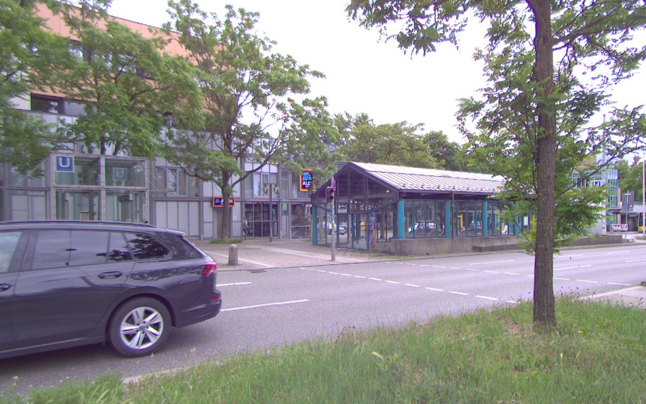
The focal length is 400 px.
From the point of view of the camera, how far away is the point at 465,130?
5003 mm

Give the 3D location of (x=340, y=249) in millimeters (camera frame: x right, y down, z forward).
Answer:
(870, 2261, 19808)

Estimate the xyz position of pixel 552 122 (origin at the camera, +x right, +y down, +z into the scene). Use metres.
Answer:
(2.85, -0.94, 4.98)

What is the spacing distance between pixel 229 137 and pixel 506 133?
73.5 ft

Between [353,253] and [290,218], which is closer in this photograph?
[353,253]

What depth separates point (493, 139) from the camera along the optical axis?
5.49 metres

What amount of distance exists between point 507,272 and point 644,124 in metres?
7.93

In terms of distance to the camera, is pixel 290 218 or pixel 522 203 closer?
pixel 522 203

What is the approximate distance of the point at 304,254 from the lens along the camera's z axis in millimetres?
17295

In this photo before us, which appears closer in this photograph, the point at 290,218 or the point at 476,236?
the point at 476,236

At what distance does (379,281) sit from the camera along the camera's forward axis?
966cm

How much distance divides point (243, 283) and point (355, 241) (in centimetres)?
1269

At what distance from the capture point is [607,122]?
4.85 meters

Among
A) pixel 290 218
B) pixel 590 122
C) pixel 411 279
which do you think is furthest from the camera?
pixel 290 218

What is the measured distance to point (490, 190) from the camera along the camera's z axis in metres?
4.85

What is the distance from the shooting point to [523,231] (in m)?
4.70

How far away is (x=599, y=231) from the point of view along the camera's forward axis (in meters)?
31.7

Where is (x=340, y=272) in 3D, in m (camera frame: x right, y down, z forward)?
(0.49, 1.97, 11.49)

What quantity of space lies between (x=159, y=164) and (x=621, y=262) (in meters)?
26.5

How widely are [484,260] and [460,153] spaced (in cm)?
1159

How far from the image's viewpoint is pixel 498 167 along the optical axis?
509 cm

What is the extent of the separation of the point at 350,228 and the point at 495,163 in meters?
16.9

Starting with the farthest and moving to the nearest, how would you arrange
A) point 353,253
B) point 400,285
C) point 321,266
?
point 353,253 → point 321,266 → point 400,285
